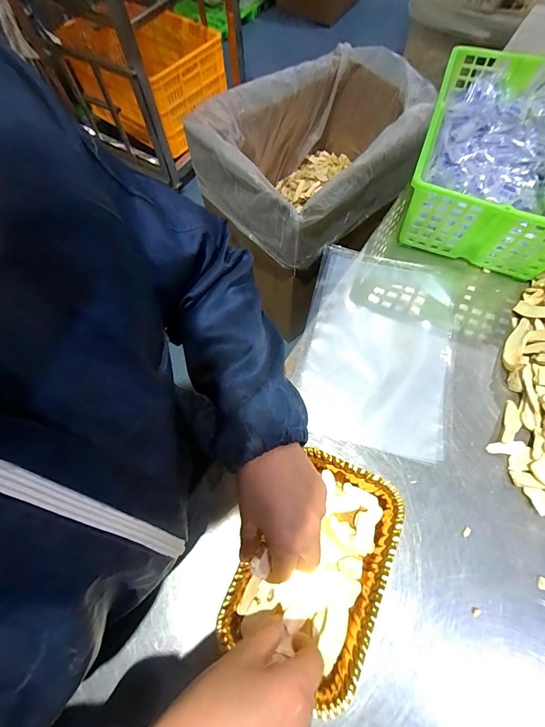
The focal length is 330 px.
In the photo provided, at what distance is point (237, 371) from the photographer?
28.3cm

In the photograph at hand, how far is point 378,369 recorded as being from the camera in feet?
1.333

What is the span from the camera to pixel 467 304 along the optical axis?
0.449 meters

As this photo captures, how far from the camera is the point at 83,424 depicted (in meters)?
0.183

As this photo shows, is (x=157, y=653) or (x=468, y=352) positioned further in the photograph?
(x=468, y=352)

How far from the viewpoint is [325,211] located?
73.8 cm

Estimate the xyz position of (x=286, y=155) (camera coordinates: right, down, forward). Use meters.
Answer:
(0.047, -0.715, 1.149)

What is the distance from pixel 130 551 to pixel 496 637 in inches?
13.18

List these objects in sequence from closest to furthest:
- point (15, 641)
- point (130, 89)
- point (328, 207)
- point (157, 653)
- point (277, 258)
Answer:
point (15, 641) → point (157, 653) → point (328, 207) → point (277, 258) → point (130, 89)

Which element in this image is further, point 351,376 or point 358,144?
point 358,144

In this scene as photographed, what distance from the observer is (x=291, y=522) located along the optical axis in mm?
252

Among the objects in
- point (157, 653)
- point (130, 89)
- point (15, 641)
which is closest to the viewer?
point (15, 641)

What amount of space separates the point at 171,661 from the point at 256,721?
139 mm

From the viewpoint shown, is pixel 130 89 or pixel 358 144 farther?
pixel 130 89

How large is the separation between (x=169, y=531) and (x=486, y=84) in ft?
2.472

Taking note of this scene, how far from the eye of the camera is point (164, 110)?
143.4cm

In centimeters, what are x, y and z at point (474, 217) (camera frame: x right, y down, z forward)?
(24.2, -17.5, 40.0)

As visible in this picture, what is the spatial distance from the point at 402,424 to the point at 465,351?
5.23 inches

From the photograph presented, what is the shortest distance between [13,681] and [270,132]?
113.3cm

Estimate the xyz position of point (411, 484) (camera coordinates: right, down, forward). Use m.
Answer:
(0.147, 0.128, 0.354)

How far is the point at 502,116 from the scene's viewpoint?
0.523m

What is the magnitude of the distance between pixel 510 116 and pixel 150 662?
0.836 m

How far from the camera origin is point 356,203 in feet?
2.672
